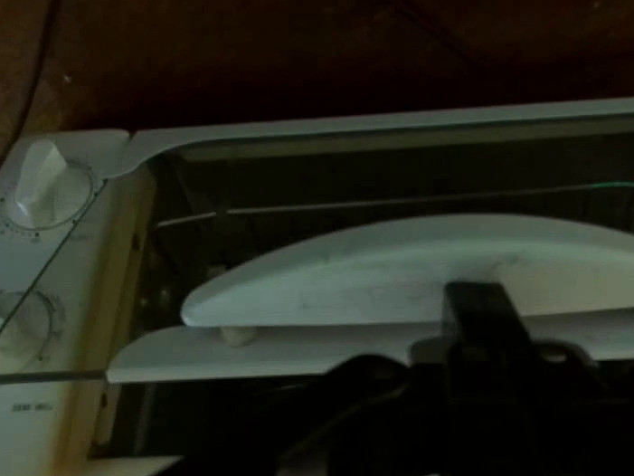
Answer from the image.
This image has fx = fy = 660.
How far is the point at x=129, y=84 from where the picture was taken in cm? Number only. 34.6
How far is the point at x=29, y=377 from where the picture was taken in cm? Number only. 26.2
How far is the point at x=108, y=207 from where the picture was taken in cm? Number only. 31.2
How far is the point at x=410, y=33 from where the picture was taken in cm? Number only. 31.6
